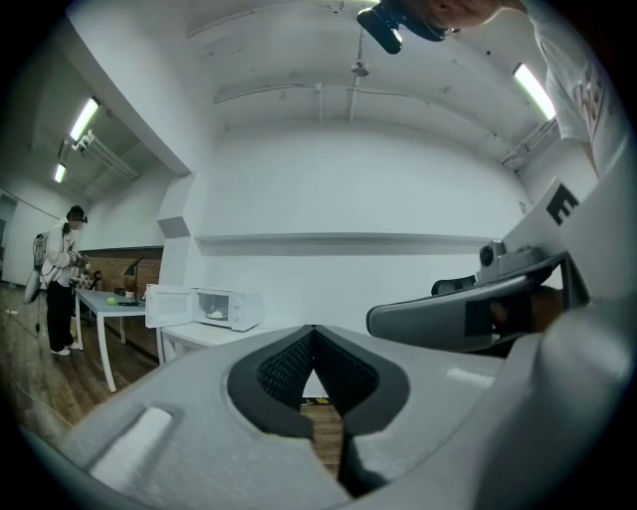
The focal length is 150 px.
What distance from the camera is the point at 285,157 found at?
55.19 inches

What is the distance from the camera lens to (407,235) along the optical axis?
3.937 ft

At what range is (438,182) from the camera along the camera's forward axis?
4.340 ft

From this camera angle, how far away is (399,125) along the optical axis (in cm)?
156.3

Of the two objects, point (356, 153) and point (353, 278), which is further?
point (356, 153)

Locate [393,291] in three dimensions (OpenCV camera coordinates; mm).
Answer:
(673, 340, 1200)

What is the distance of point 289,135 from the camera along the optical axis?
150.1cm

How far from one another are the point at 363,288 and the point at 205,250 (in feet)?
5.16

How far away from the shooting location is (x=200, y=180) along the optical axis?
1.25 metres

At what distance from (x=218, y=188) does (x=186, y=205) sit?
0.37 meters

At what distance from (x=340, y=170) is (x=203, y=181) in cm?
144.0

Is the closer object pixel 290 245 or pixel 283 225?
pixel 283 225

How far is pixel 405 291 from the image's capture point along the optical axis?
119.5 cm

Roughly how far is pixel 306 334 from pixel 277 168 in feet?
5.24

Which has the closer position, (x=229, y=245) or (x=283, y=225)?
(x=283, y=225)

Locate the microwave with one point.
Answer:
[228,307]

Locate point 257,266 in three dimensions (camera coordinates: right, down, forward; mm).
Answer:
(-528, 126, 1283)

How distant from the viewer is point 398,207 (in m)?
1.23
